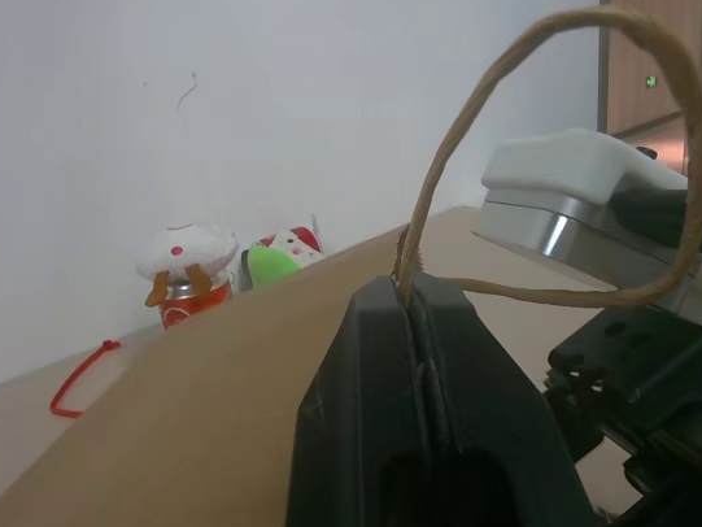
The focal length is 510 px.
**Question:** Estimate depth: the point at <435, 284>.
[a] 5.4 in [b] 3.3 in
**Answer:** [b] 3.3 in

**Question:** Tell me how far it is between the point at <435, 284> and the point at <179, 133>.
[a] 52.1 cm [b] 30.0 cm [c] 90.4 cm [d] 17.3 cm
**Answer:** [a] 52.1 cm

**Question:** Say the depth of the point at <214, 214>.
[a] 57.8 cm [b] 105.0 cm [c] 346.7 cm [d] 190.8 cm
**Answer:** [a] 57.8 cm

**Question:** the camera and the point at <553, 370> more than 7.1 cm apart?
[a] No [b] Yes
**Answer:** [b] Yes

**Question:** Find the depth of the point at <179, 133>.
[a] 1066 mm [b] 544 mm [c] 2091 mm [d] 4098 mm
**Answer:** [b] 544 mm

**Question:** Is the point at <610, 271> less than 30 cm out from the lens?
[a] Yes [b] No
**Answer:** [a] Yes

